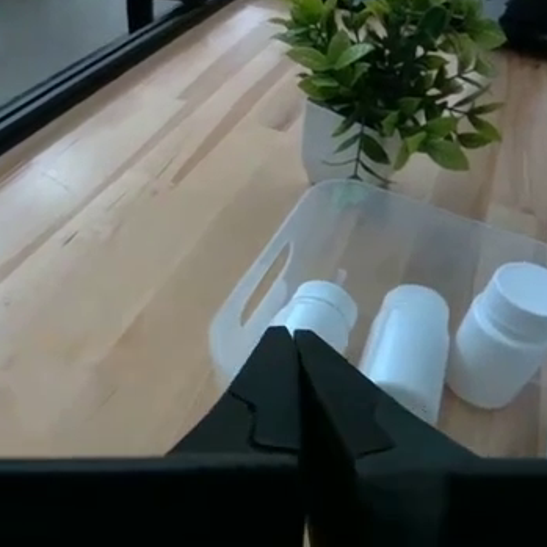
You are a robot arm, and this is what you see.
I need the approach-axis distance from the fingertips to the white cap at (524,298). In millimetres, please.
114 millimetres
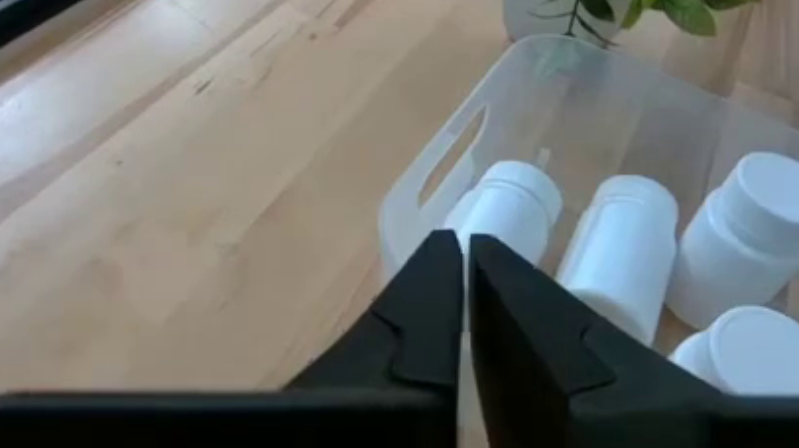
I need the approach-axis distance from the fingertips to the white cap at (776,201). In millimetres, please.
112 millimetres
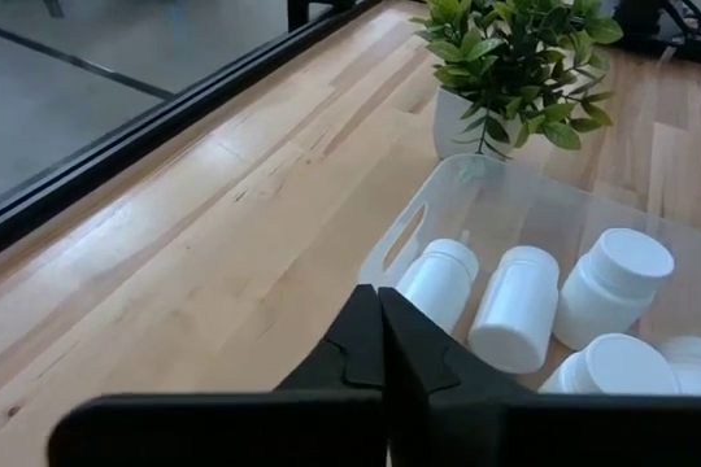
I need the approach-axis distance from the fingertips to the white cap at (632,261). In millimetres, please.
103 millimetres
